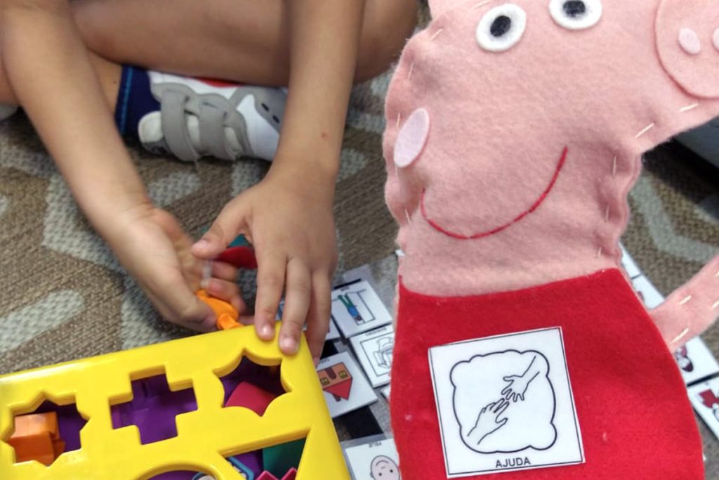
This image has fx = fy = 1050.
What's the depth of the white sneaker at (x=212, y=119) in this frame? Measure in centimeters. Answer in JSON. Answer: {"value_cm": 91.6}
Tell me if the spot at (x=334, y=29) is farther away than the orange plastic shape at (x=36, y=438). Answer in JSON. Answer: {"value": true}
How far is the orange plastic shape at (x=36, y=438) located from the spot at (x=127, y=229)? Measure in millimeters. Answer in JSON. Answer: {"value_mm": 172}
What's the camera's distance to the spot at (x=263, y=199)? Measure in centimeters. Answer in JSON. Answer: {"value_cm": 79.1}
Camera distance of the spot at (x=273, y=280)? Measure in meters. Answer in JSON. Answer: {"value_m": 0.752}
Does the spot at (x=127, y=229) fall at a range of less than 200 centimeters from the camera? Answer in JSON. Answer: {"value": true}
